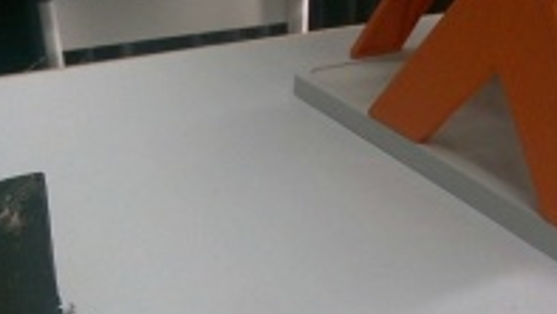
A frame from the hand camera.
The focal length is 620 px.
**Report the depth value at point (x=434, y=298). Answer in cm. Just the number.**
20.1

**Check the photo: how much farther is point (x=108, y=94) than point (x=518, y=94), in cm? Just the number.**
14.3

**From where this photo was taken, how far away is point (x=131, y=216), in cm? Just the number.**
24.4

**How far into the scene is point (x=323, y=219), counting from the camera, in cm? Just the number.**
24.4

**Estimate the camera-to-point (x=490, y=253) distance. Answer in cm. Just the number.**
22.4

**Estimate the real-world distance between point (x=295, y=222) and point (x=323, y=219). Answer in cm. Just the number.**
1.2

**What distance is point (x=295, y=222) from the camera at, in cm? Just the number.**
24.1

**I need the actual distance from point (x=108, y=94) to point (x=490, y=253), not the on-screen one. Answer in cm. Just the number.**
23.7

